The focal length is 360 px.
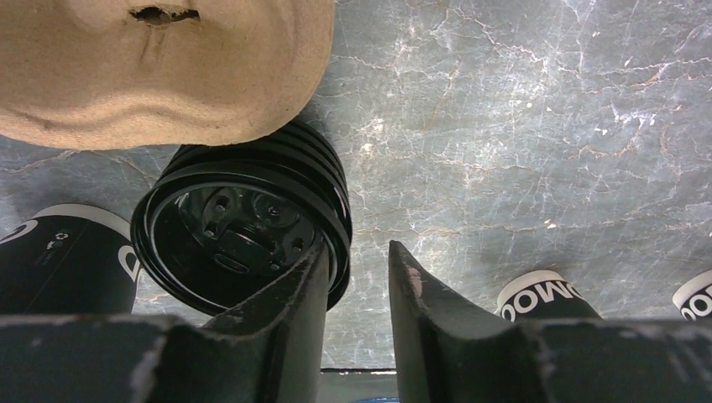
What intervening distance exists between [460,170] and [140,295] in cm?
23.7

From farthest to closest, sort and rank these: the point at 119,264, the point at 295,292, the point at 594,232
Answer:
1. the point at 594,232
2. the point at 119,264
3. the point at 295,292

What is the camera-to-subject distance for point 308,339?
0.085m

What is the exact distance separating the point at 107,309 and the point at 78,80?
4.76 inches

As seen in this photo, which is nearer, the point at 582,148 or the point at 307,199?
the point at 307,199

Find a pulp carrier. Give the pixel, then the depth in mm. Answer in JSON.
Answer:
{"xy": [159, 67], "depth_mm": 107}

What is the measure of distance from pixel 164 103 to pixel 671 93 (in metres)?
0.269

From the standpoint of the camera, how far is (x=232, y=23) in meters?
0.124

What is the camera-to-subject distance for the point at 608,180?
253 mm

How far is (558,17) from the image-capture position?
17.8cm

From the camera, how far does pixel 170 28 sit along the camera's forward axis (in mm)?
118

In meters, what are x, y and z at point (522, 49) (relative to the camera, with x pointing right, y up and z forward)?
(0.083, 0.079, 0.185)

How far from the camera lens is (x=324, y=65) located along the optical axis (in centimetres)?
10.1

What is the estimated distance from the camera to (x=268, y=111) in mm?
106

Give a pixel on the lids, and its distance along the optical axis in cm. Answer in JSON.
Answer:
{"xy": [243, 227], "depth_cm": 16.4}

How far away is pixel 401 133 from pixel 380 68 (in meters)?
0.039

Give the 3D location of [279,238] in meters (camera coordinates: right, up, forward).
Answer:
(-0.038, -0.016, 0.167)

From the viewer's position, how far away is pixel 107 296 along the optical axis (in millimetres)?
178

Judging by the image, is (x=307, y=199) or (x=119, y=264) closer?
(x=307, y=199)
